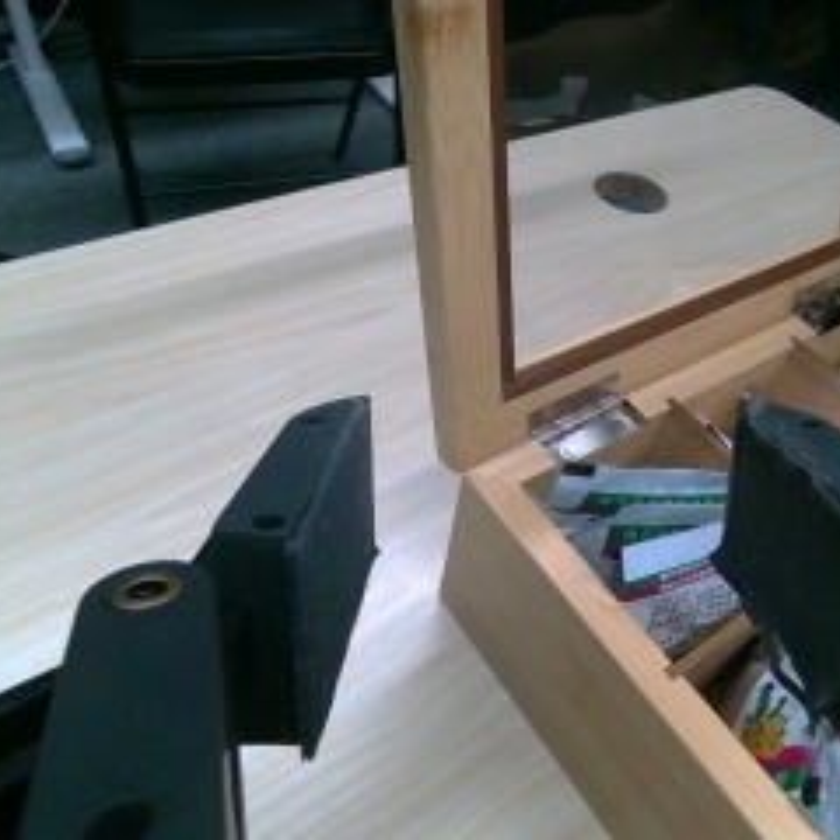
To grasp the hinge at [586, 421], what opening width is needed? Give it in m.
0.019m
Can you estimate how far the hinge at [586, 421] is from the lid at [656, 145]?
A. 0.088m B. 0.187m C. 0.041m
A
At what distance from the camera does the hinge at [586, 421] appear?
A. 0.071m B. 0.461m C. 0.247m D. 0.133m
C
